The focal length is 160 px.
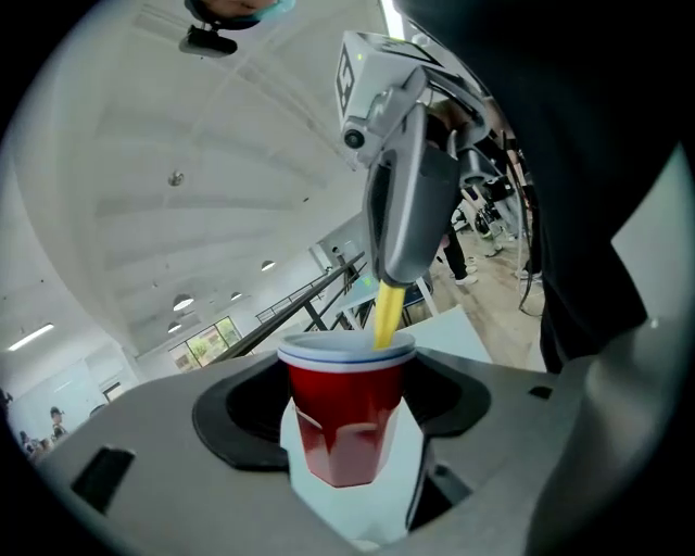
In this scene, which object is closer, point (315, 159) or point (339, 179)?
point (315, 159)

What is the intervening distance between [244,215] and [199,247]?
157.3 cm

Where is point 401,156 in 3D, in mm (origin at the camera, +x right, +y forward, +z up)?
(31, 77, 64)

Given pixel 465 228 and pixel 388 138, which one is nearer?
pixel 388 138

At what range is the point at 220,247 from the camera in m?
4.404

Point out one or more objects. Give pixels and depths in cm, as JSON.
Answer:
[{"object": "cup", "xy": [345, 418], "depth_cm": 5.9}]

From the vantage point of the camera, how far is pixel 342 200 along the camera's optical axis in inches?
205.54

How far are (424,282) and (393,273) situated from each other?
1.270 metres

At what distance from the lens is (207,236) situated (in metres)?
3.566

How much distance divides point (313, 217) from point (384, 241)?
5.891 metres

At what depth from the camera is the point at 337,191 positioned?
5158 millimetres

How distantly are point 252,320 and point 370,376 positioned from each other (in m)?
7.135

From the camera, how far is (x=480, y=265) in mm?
2113

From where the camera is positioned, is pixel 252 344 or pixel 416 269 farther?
pixel 252 344

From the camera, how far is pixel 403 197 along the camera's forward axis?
7.4cm

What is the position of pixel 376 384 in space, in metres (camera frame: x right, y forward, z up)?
(0.013, 0.061, -0.049)

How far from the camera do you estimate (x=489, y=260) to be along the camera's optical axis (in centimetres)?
207.7

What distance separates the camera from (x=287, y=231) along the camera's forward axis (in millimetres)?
5814
